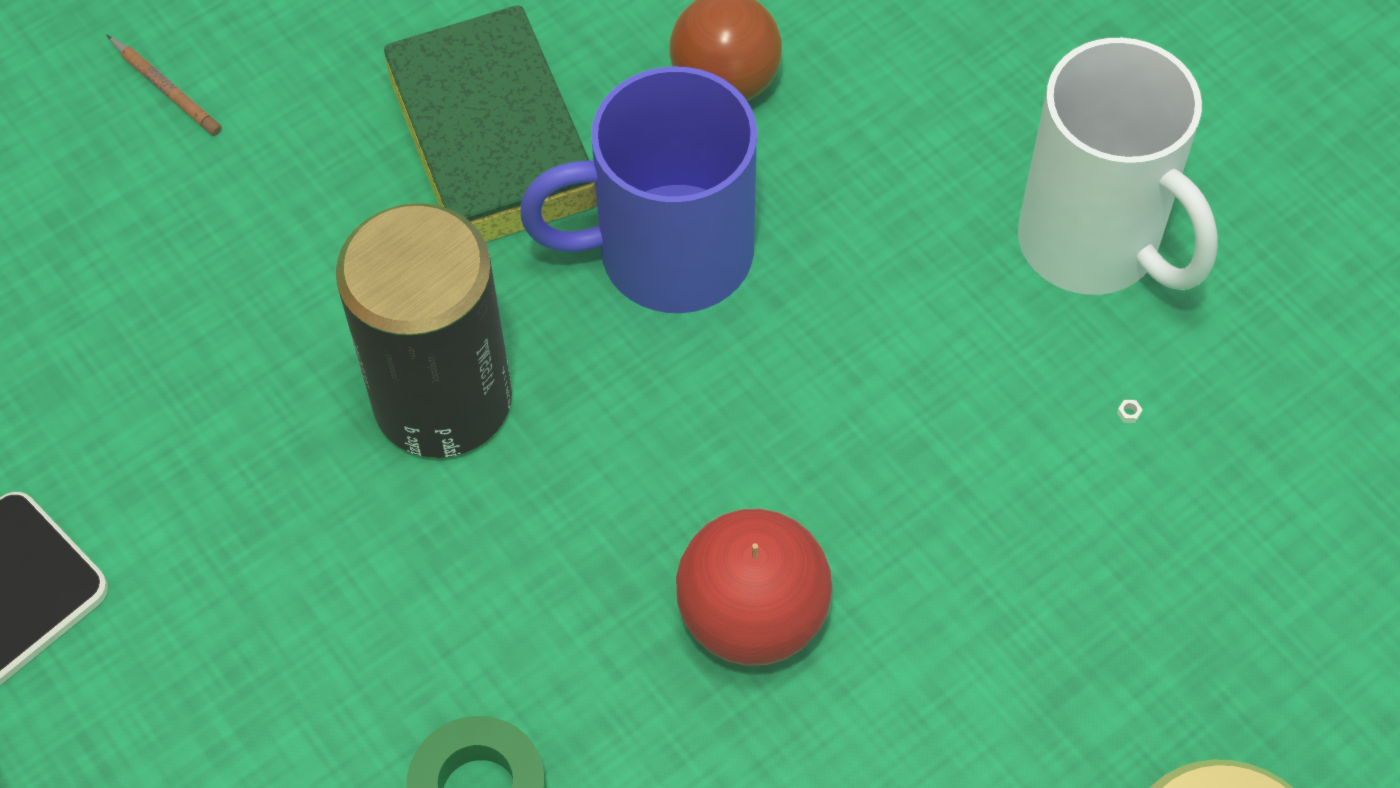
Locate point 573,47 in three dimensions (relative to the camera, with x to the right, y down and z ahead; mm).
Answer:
(-66, -180, 1157)

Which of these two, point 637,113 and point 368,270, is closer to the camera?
point 368,270

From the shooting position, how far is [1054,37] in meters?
1.158

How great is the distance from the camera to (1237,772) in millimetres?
928

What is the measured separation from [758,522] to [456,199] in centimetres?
23.9

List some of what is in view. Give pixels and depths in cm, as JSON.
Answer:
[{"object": "nut", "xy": [1132, 406], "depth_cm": 104.9}, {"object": "pen", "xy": [167, 87], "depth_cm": 113.8}]

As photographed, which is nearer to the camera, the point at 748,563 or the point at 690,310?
the point at 748,563

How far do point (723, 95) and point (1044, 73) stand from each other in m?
0.204

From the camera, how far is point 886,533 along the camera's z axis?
102.1 centimetres

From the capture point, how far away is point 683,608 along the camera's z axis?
0.962m

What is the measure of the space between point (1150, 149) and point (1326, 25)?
6.37 inches

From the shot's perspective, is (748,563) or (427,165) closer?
(748,563)

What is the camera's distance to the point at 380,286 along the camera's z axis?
37.16 inches

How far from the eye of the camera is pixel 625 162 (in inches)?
42.34

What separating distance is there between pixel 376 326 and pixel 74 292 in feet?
0.741

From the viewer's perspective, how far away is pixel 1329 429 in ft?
3.430

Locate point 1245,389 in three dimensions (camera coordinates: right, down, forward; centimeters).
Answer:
(25.8, -0.2, 105.6)

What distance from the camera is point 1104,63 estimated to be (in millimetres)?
1030
